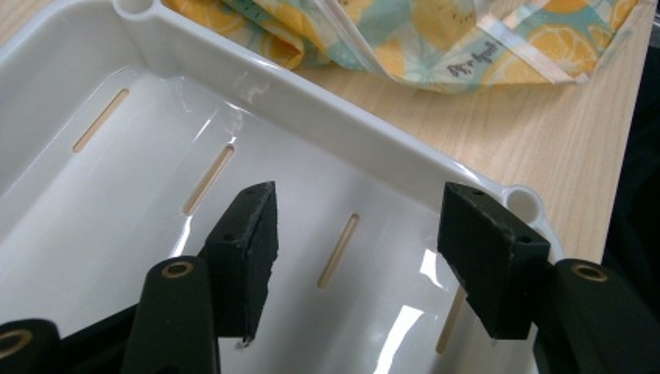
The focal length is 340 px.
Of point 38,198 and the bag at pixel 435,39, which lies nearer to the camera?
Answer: Closer: point 38,198
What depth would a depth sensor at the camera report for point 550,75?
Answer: Somewhere near 17.4 cm.
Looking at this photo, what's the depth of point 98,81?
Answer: Estimated at 14.9 cm.
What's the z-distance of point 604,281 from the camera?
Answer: Looks like 6.4 cm.
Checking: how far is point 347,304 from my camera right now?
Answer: It's 14.0 cm away.
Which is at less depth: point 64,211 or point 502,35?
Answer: Point 64,211 is in front.
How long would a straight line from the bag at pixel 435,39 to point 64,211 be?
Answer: Around 18.2 cm.
